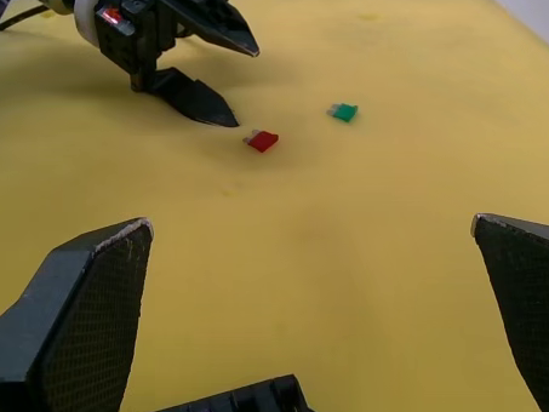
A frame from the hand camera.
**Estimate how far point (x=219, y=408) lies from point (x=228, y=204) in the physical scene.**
Around 134mm, point to point.

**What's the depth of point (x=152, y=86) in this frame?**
357mm from the camera.

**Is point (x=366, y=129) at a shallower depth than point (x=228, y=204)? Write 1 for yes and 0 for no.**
0

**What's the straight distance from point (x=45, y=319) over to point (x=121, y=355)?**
It's about 25mm.

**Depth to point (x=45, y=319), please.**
The camera is 62mm from point (x=45, y=319).

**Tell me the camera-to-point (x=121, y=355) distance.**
84mm from the camera.

